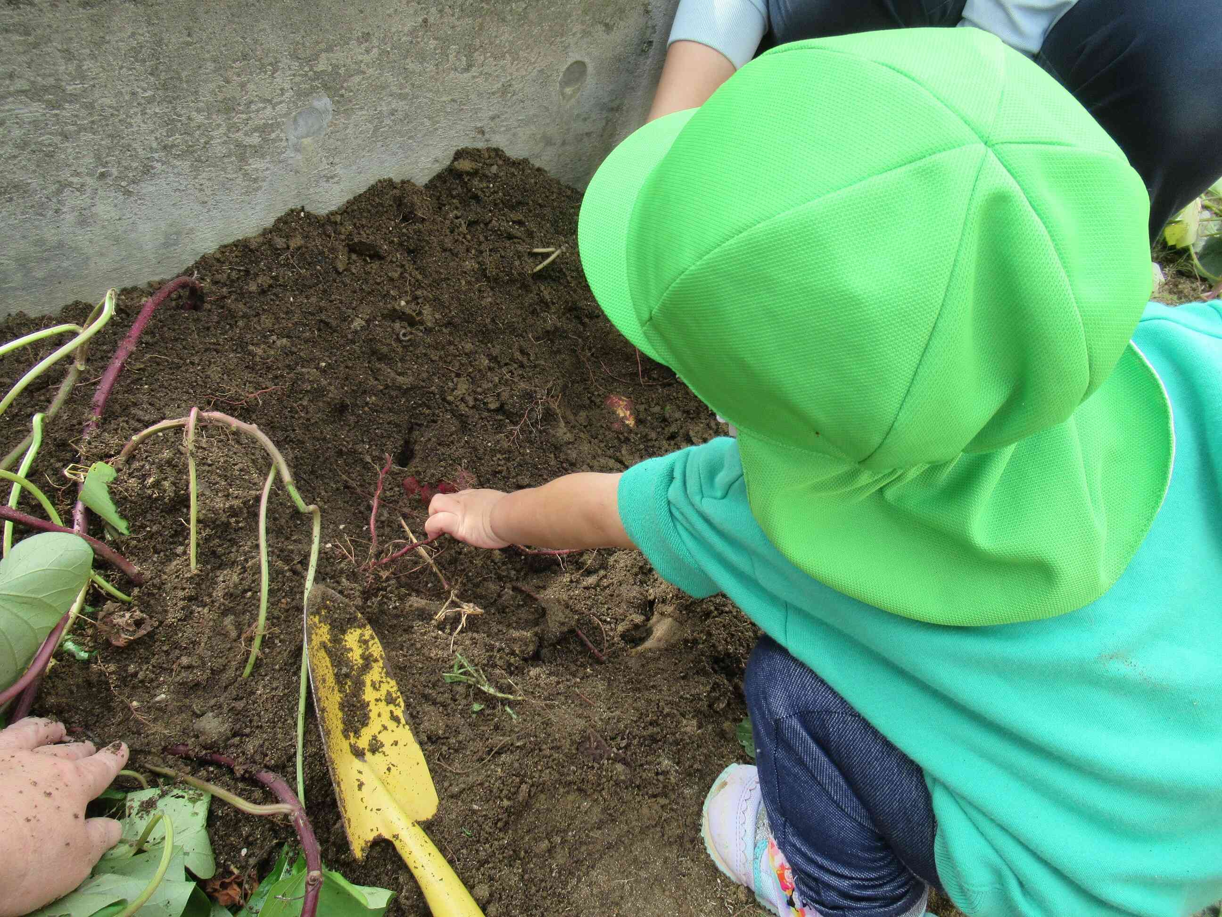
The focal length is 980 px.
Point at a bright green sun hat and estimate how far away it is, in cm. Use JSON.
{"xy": [905, 317], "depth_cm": 35.0}
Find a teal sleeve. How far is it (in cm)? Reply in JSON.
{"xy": [660, 520], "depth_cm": 55.7}
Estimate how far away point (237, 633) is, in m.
0.63
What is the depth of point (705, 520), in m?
0.53
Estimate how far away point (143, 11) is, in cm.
60.1
